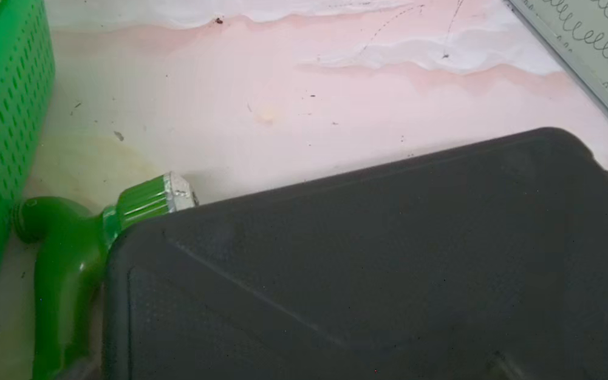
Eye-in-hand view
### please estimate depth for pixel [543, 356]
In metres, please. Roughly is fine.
0.12 metres

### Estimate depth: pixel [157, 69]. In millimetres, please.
278 millimetres

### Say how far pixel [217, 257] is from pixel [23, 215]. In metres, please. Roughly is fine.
0.11 metres

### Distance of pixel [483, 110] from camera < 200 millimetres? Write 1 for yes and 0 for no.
0

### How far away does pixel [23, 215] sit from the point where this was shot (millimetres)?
182 millimetres

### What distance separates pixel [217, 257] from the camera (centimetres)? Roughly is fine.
13 centimetres

